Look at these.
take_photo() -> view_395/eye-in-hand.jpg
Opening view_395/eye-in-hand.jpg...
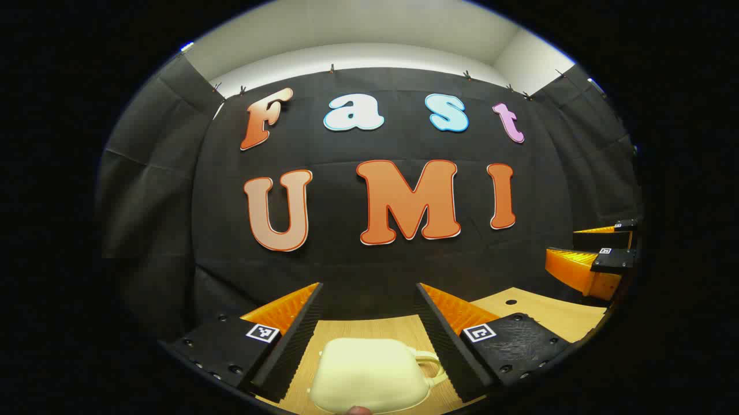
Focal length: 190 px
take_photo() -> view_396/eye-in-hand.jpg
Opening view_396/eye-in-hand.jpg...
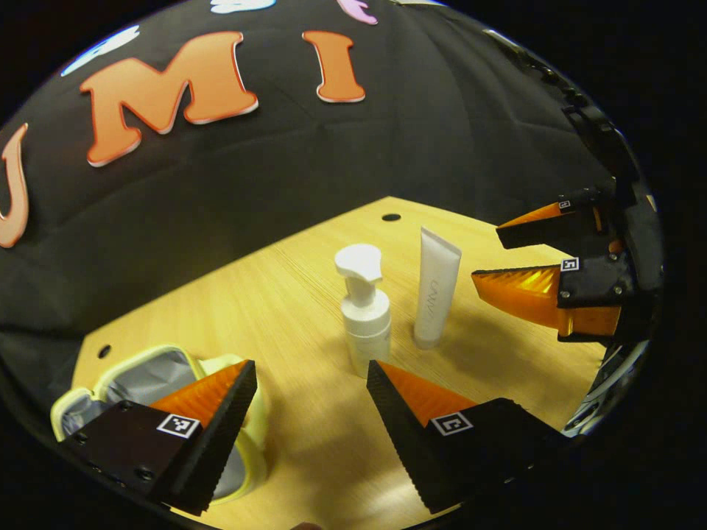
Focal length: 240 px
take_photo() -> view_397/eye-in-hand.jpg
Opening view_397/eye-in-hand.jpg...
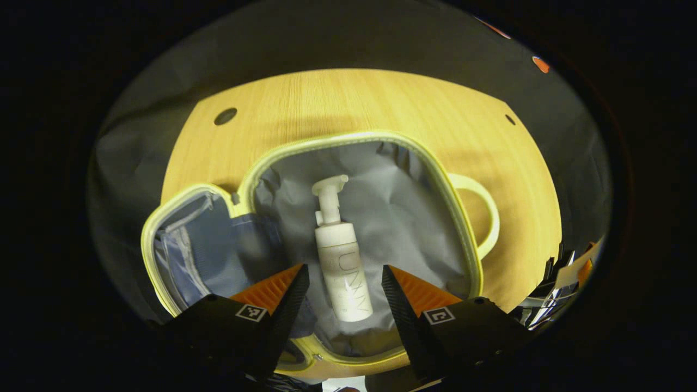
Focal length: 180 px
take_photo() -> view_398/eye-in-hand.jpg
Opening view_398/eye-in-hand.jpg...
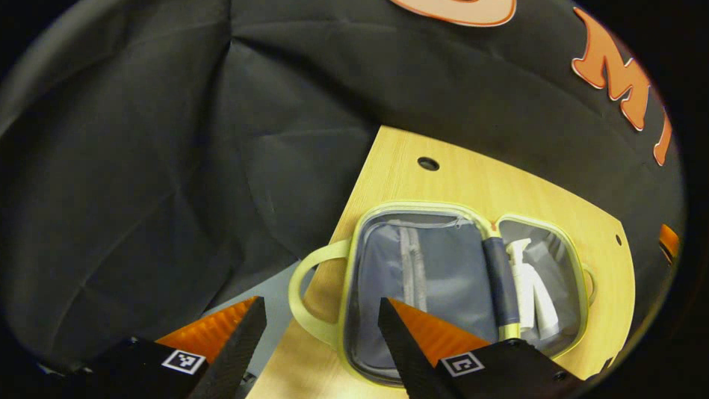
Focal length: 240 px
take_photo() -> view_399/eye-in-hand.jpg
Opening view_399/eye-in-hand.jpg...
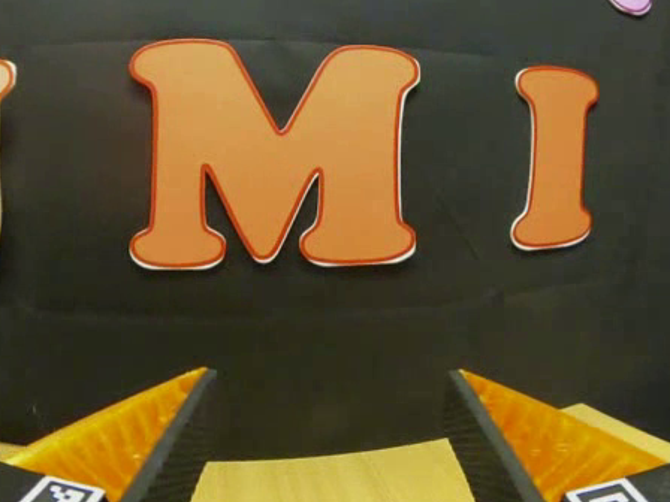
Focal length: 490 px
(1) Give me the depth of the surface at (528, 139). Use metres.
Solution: 0.658 m
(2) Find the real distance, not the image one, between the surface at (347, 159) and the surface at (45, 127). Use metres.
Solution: 0.408 m
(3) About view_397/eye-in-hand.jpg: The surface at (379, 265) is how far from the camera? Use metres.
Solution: 0.204 m
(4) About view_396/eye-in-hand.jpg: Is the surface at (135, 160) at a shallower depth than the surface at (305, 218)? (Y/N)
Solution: Y
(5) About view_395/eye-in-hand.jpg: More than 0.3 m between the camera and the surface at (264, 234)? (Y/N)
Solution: Y
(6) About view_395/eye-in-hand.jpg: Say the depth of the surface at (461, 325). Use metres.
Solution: 0.069 m
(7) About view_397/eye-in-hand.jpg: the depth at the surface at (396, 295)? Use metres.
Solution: 0.102 m
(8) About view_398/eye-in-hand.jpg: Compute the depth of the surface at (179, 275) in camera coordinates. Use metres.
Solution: 0.555 m
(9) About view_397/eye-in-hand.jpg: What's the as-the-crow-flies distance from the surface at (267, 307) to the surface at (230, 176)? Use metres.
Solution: 0.249 m
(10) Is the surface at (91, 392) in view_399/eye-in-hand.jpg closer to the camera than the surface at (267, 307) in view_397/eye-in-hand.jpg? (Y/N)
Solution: N
